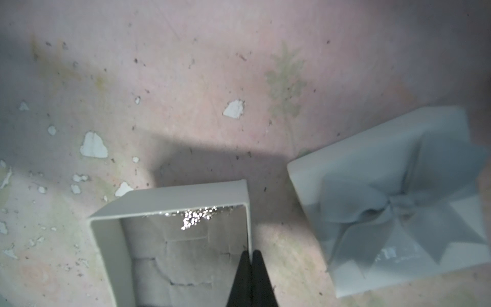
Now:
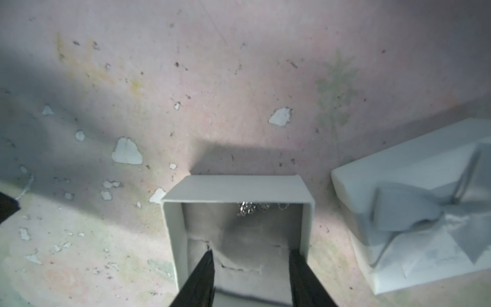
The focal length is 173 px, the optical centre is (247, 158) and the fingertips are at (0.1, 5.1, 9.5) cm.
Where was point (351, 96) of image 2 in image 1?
[301, 87]
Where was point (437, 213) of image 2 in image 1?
[383, 203]
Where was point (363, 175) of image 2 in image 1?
[311, 167]
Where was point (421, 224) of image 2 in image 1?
[368, 215]
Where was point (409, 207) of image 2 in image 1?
[353, 196]
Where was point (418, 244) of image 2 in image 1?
[370, 238]
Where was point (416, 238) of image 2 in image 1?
[367, 231]
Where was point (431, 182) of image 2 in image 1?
[377, 171]
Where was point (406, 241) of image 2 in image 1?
[357, 235]
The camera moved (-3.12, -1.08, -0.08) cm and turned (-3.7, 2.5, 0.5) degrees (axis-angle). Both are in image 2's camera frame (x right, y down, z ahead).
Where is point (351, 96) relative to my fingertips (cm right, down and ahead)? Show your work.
In image 1: (301, 87)
Lens distortion: small
With the camera's turn undone = (301, 87) rotated by (3.7, -2.5, -0.5) degrees = (294, 74)
Parallax in x = 294 - 351 = -57 px
Pixels from centre = 294 - 247 = 47 px
Depth = (focal length · move right - pixels from centre · move ahead) / parallax = (173 · (-3.12) - 47 · (-0.08)) / (-57) = (-539.76 - (-3.76)) / (-57) = -536 / (-57) = 9.4 cm
Right of the camera ≈ 5.6 cm
Down from the camera ≈ -3.2 cm
Offset = (right, down, depth) - fingertips = (5.6, -3.2, 9.4) - (0.1, 5.1, 9.5) = (5.5, -8.3, -0.1) cm
Is that point where the fingertips would close? no
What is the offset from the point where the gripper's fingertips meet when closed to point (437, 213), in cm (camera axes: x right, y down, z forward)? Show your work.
In image 1: (383, 203)
Lens distortion: small
With the camera's turn undone = (383, 203) rotated by (3.7, -2.5, -0.5) degrees = (370, 189)
Parallax in x = 370 - 437 = -67 px
Pixels from centre = 370 - 247 = 123 px
Depth = (focal length · move right - pixels from centre · move ahead) / parallax = (173 · (-3.12) - 123 · (-0.08)) / (-67) = (-539.76 - (-9.84)) / (-67) = -529.92 / (-67) = 7.9 cm
Right of the camera ≈ 8.7 cm
Down from the camera ≈ 2.3 cm
Offset = (right, down, depth) - fingertips = (8.7, 2.3, 7.9) - (0.1, 5.1, 9.5) = (8.6, -2.8, -1.6) cm
Is that point where the fingertips would close? no
